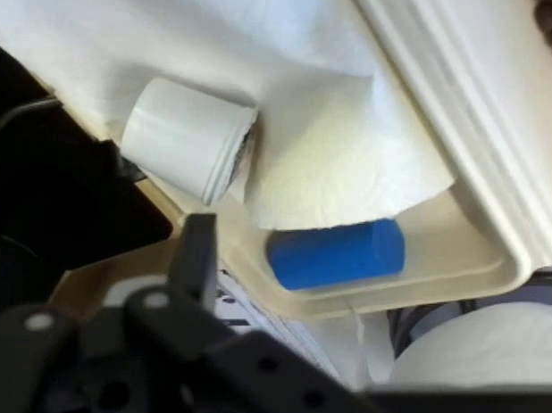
[request] is the K-cup thinner than 0.02 metres across
[reply] No
[request] Find which of the white paper sheet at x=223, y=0 and the beige take-away food container lies farther from the camera.
[reply] The beige take-away food container
[request] Estimate the camera's range to the K-cup. Measure in m.
[reply] 0.216 metres
